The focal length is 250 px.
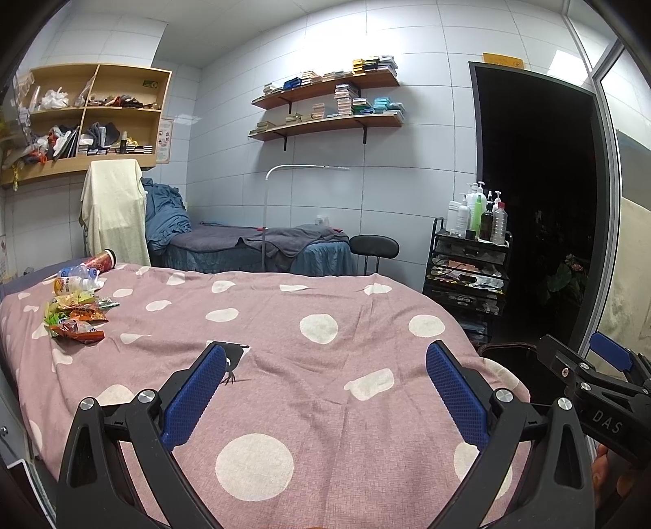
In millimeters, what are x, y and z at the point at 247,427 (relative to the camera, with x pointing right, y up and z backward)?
(-74, -144, -192)

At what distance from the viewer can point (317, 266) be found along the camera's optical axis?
47.93 inches

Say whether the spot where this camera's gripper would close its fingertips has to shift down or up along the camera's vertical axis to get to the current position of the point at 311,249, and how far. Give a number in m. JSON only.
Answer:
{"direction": "up", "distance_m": 0.148}

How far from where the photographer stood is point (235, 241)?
4.237 ft

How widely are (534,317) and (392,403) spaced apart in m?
2.982

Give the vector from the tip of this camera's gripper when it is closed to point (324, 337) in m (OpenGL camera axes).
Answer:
(-0.004, -0.074, -0.289)

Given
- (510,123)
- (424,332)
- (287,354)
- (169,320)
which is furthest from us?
(510,123)

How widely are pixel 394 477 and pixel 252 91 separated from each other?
2.672 meters

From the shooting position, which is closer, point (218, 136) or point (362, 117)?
point (362, 117)

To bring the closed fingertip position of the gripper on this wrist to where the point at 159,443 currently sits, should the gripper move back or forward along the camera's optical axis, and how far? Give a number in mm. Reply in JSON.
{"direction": "back", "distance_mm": 87}

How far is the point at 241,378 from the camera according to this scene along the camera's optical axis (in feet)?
0.882

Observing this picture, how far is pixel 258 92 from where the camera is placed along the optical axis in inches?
71.96

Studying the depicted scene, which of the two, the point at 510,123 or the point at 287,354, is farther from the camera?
the point at 510,123

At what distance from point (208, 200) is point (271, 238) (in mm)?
1752

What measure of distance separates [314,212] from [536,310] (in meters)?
2.812

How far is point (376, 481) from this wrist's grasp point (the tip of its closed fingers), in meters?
0.122

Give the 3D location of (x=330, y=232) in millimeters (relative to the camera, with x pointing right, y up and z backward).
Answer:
(24, 246, -1477)

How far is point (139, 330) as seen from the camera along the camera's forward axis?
374 millimetres

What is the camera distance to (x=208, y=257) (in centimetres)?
136.0

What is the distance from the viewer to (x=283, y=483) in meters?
0.137

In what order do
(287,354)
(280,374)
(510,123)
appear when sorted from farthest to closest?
1. (510,123)
2. (287,354)
3. (280,374)

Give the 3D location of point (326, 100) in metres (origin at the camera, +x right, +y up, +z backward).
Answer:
(-0.001, 1.281, -1.535)

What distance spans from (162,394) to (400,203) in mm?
1568

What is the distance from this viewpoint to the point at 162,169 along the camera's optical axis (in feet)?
7.609

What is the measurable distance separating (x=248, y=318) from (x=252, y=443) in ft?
0.961

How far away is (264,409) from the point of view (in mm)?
221

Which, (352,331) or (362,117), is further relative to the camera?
(362,117)
